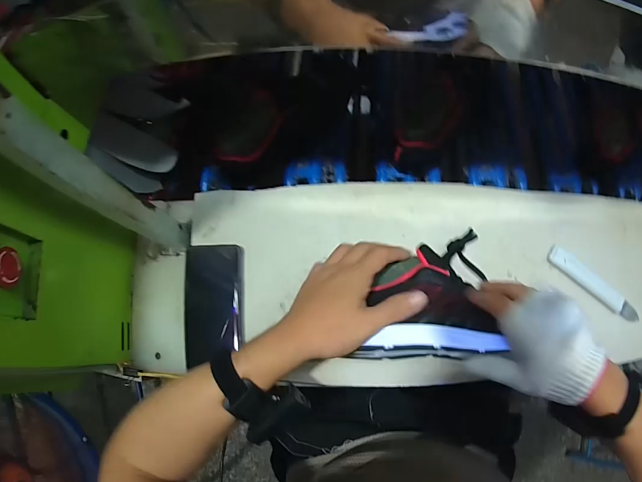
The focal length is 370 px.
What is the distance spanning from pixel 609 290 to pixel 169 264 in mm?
599

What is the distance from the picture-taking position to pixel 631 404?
23.0cm

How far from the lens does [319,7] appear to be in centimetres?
42.5

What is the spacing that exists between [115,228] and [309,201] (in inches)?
12.09

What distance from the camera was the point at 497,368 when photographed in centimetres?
29.6

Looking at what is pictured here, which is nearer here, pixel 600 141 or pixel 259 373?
pixel 259 373

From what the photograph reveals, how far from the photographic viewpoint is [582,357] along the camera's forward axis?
26.2cm

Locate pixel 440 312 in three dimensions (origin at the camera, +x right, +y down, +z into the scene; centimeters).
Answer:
(11.2, 6.9, 33.5)

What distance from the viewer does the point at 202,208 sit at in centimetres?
48.6

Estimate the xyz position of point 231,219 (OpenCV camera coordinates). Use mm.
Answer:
(-119, -28, 475)

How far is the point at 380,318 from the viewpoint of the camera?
12.60 inches

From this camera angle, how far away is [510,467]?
0.458 meters

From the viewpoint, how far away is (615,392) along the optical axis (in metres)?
0.246

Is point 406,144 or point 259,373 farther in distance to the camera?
point 406,144

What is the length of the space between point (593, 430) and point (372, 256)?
292 millimetres

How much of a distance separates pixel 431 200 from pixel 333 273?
183mm

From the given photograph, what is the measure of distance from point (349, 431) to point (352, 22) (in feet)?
1.857

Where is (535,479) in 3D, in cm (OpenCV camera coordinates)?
(72.0, 91.3, 98.2)

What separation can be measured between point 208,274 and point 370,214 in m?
0.411

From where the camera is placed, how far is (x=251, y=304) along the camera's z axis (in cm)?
44.5
